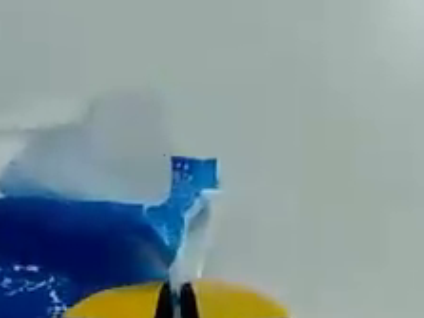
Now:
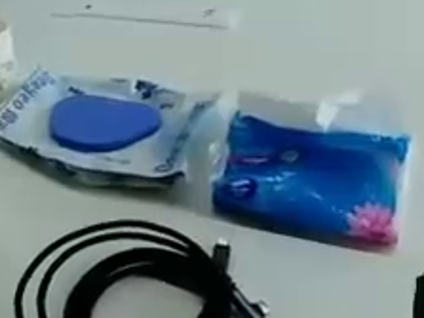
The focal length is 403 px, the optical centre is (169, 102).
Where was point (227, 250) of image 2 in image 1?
out of view
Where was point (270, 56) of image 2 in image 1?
[4, 47]
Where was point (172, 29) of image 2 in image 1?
out of view
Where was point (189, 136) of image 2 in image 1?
out of view
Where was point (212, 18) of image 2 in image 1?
out of view
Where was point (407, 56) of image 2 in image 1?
[216, 20]
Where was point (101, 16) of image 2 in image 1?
out of view
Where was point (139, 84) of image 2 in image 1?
out of view
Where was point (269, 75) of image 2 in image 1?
out of view
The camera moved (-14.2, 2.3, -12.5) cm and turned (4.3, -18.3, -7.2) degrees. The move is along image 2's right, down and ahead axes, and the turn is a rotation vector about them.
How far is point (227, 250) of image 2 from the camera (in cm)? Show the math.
In image 1: out of view, so can't triangulate
Depth: about 25.5 cm
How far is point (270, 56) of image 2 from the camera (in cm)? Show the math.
In image 1: (4, 47)
Lens distortion: too large to triangulate
Depth: about 45.0 cm
